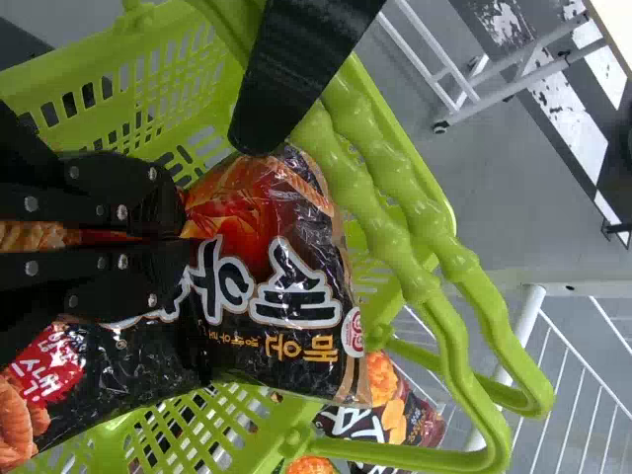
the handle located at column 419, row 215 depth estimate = 119 mm
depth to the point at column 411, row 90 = 1849 mm
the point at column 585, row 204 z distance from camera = 2528 mm
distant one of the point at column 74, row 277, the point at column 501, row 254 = the point at column 501, row 254
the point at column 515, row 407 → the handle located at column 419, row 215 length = 104 mm
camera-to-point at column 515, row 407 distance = 162 mm
